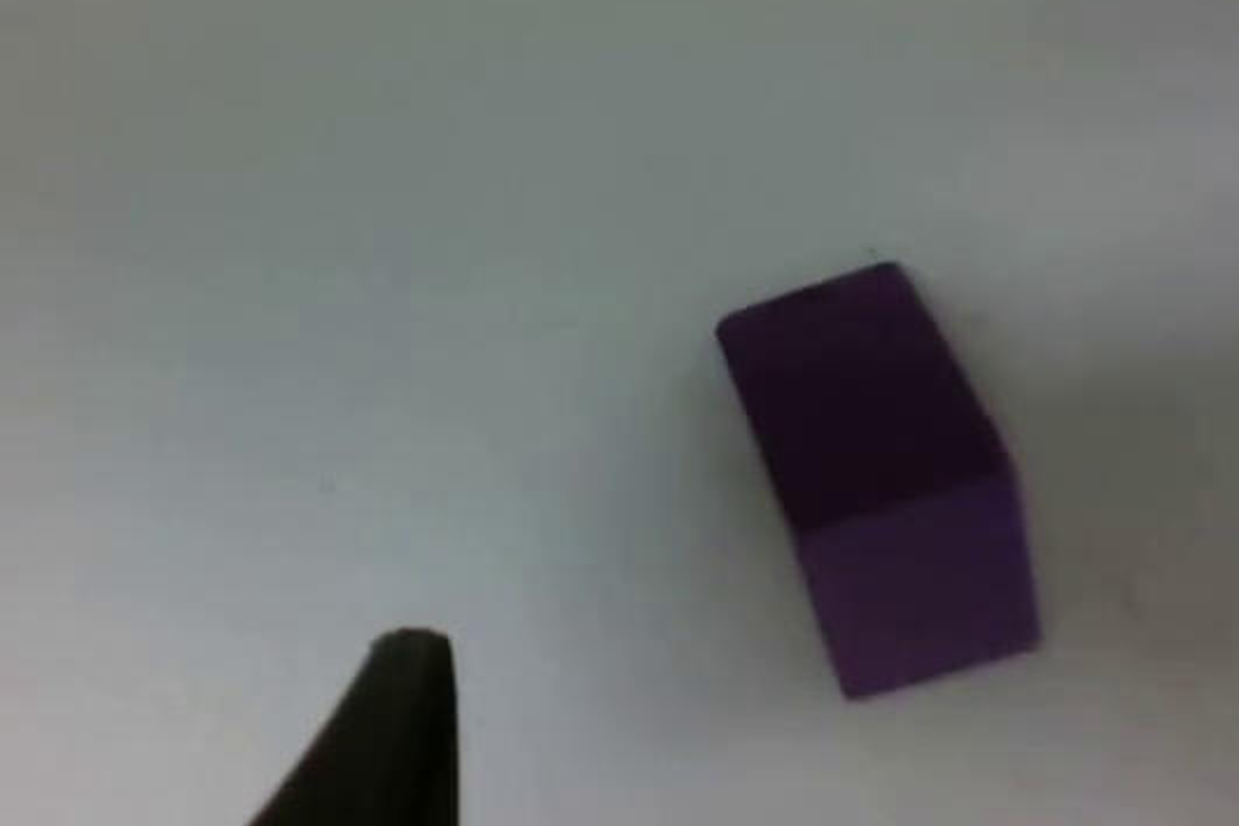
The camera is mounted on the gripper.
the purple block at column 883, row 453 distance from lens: 18.5 cm.
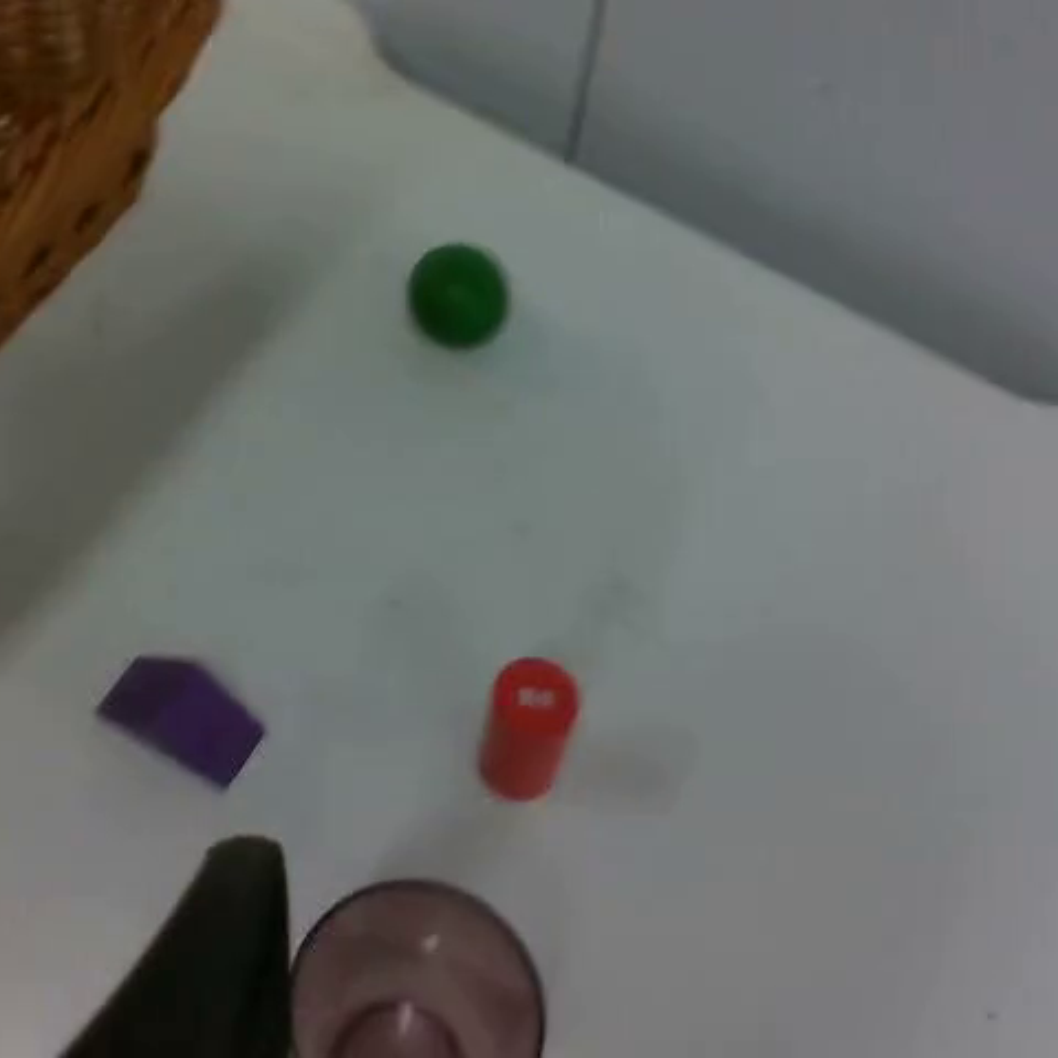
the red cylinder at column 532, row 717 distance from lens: 44.2 cm.
